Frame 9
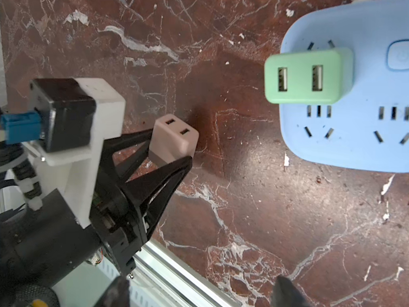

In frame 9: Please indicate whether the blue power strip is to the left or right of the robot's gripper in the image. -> right
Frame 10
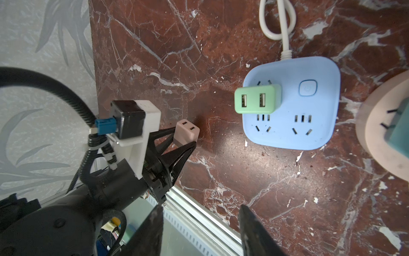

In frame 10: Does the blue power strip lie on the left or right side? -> right
